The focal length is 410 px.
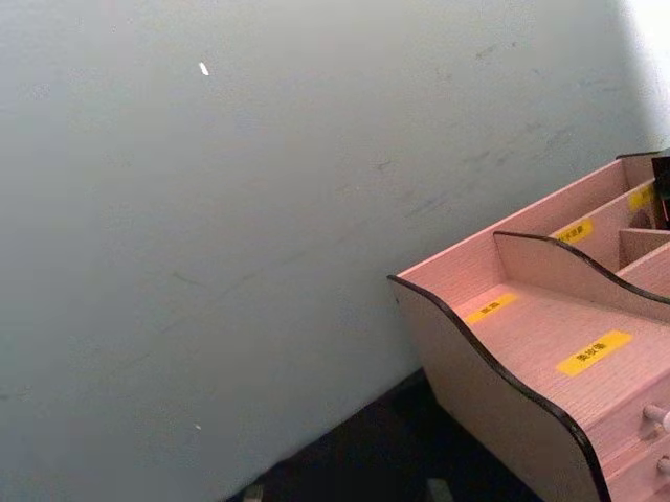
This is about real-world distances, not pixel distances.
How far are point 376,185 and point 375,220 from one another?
3.3 centimetres

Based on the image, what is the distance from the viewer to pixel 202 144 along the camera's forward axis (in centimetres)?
33.6

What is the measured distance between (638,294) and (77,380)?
44.4 cm

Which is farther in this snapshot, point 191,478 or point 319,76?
point 191,478

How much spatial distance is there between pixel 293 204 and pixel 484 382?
0.211m

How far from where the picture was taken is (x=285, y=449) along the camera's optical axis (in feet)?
1.404

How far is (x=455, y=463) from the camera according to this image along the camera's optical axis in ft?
1.136

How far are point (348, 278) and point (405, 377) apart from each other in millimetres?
137

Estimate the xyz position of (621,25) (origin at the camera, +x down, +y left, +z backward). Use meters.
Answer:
(-0.232, -0.301, -0.433)

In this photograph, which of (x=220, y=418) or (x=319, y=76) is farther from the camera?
(x=220, y=418)

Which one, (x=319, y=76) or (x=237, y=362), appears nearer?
(x=319, y=76)

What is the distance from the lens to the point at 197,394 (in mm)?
385

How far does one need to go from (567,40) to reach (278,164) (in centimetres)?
32.4

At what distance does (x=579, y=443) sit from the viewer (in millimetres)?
215

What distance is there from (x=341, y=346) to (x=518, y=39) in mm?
352

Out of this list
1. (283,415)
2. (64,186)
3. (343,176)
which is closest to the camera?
(64,186)

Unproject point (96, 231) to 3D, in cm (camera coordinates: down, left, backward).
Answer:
(-1.0, 19.1, -32.7)

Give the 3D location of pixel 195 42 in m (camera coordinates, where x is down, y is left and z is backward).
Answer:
(-0.157, 0.110, -0.317)

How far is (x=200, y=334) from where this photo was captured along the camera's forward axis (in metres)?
0.373

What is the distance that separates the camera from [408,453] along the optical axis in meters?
0.372

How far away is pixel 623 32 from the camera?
1.431ft

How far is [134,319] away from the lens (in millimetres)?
352

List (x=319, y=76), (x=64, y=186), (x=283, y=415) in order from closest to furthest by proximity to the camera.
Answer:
1. (x=64, y=186)
2. (x=319, y=76)
3. (x=283, y=415)
